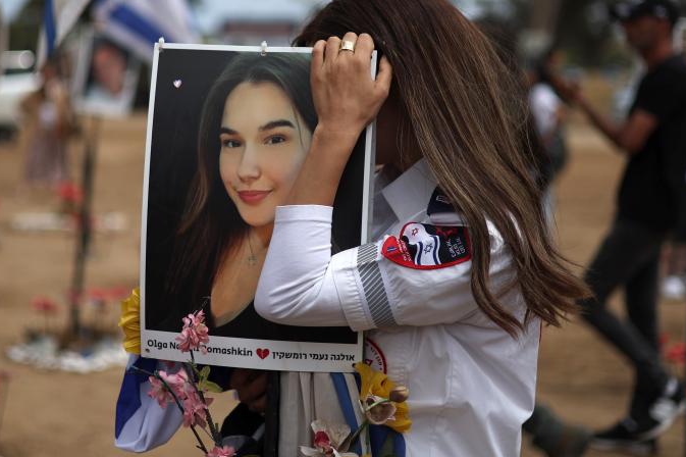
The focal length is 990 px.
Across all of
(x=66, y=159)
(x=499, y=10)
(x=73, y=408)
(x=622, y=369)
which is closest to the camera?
(x=73, y=408)

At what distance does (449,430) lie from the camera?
170 centimetres

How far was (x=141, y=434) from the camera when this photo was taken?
1.86 metres

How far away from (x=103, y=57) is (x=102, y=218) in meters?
3.87

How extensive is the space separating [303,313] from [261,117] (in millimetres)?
353

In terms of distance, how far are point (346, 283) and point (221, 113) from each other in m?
0.38

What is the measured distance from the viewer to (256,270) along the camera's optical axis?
1.70m

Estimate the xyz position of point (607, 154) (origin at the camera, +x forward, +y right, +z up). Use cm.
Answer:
(2312, 613, 172)

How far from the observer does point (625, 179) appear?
14.8ft

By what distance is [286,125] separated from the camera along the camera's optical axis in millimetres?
1703

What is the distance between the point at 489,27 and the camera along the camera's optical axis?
2.24 m

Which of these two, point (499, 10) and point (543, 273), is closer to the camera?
point (543, 273)

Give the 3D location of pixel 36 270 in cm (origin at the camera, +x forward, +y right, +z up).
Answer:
(900, -279, -39)

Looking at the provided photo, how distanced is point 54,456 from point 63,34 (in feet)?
6.88

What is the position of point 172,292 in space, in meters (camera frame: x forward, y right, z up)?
(1.73, -0.30, -0.11)

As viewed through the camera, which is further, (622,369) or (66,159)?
(66,159)

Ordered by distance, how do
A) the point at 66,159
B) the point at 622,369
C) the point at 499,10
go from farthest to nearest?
the point at 499,10 → the point at 66,159 → the point at 622,369

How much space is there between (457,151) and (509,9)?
61.7 m

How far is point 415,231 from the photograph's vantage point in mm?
1620

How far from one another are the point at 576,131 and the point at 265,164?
30634 millimetres

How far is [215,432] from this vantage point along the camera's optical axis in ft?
5.66

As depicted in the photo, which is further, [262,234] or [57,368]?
[57,368]

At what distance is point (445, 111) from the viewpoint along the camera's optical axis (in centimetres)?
167
